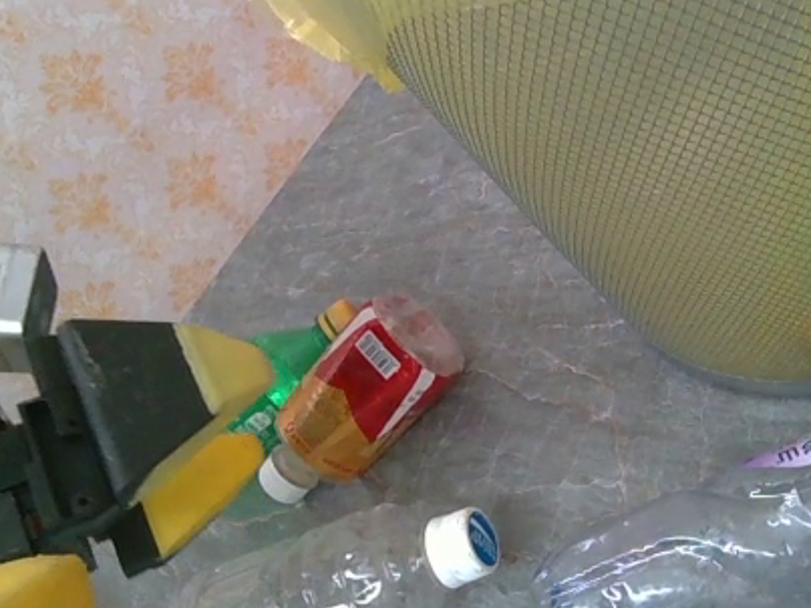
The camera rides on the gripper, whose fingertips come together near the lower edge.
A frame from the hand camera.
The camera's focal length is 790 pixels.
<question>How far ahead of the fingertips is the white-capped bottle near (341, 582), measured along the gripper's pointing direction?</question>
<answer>around 0.23 meters</answer>
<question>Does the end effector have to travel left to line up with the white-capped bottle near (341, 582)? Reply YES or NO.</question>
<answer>YES</answer>
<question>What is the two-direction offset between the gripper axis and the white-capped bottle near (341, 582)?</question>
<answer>left: 0.08 meters; down: 0.23 meters</answer>
